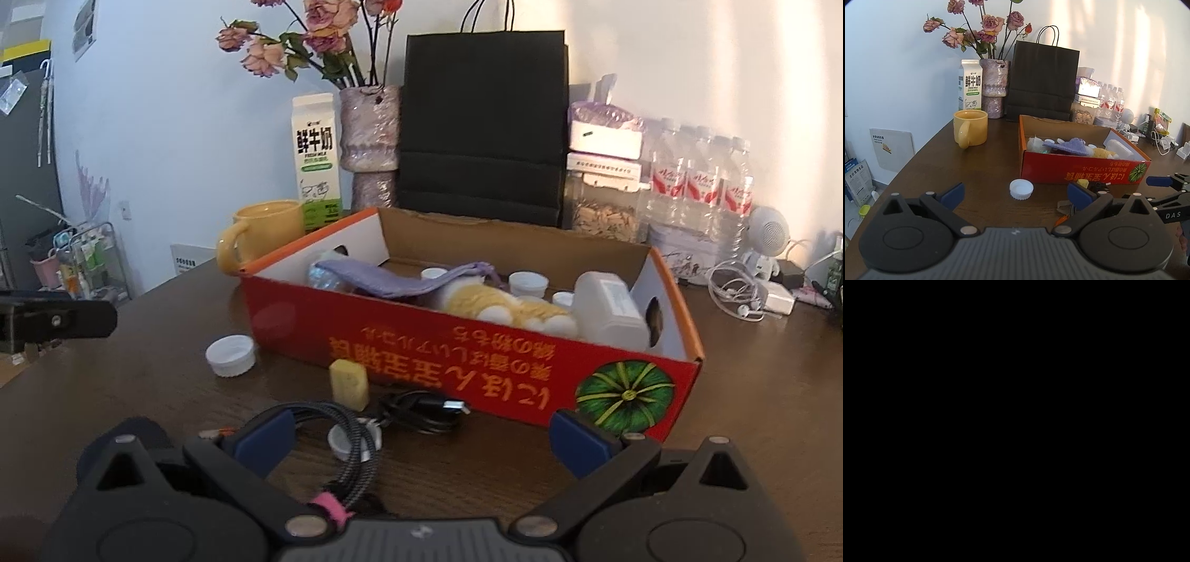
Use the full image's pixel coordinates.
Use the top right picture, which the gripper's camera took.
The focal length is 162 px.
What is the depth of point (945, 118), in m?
0.766
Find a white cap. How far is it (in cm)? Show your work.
Location: (1021, 189)
Edges: (1009, 189), (1033, 189)
Span in the image = 1033 - 1009 = 24 px
True span ≈ 4.2 cm
Distance = focal length * true span / span in the image = 162 * 4.2 / 24 = 28.3 cm
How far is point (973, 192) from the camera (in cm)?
27.3
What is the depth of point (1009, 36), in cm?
58.7
